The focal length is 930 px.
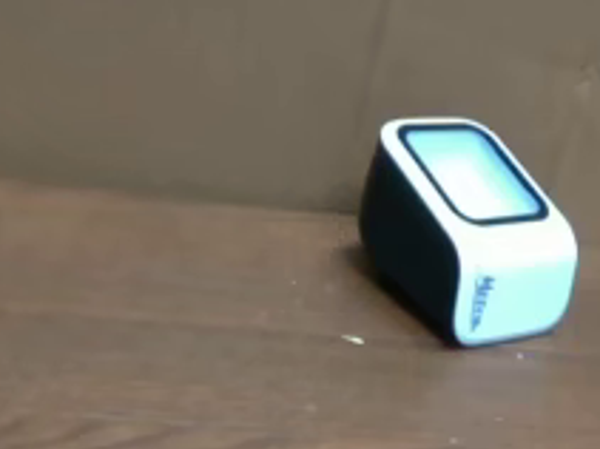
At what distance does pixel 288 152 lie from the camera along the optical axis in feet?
2.072

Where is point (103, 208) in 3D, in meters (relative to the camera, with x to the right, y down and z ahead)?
(-0.125, -0.009, 0.588)

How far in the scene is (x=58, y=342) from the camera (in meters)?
0.440

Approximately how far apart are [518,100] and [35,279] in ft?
1.118

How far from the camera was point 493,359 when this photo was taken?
50.5 cm

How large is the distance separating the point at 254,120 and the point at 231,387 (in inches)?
9.30

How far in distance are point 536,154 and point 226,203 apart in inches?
8.52

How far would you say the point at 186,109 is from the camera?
611 mm

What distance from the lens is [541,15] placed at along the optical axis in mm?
614

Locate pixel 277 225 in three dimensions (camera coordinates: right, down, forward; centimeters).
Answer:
(-1.6, 0.2, 61.4)

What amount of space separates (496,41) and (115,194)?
0.877ft

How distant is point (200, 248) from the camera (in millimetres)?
561

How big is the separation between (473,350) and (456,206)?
3.14 inches

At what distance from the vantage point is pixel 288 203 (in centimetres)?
64.6

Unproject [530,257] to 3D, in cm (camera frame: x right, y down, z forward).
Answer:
(12.4, 1.9, 50.8)

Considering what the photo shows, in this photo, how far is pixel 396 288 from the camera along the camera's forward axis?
56.0 centimetres

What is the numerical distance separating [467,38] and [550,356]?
8.58 inches

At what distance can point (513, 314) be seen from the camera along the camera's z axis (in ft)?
1.694
